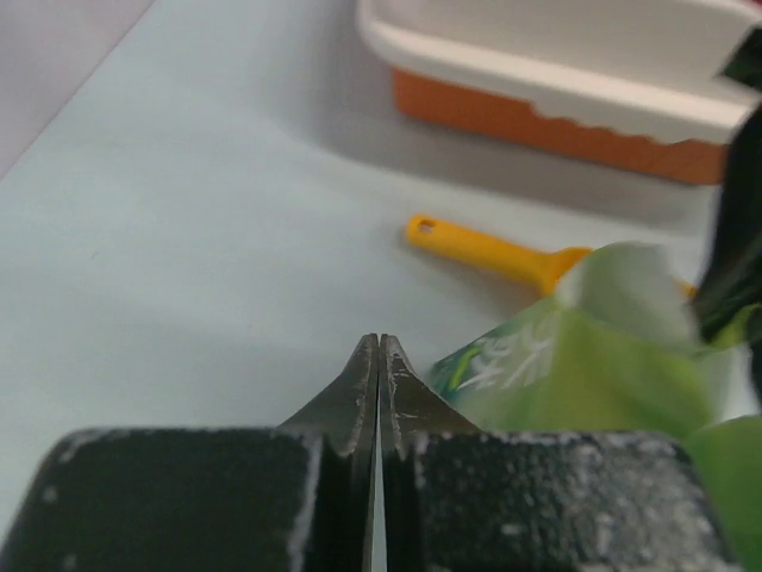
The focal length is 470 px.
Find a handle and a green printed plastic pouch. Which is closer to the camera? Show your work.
Handle: at (469, 247), depth: about 36.7 cm
Green printed plastic pouch: at (607, 354), depth: about 15.9 cm
Comparison: 15.9 < 36.7
Closer: green printed plastic pouch
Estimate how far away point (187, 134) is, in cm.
39.6
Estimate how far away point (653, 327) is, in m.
0.162
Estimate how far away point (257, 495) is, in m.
0.032
